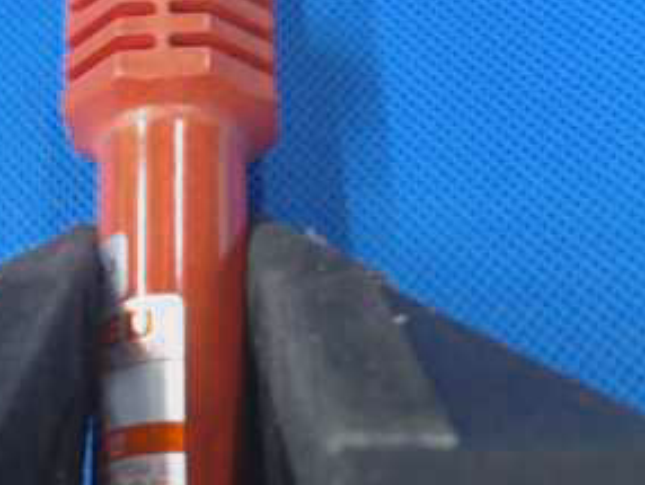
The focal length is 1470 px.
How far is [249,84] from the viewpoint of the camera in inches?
5.93

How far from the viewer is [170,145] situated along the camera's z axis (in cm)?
14.7

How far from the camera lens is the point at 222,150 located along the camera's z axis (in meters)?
0.149

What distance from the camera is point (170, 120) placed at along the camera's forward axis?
148 mm

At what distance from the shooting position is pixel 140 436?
13.8 cm

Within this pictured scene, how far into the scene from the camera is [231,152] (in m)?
0.150

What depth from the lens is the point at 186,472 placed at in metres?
0.137

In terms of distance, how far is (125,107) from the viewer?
148 millimetres
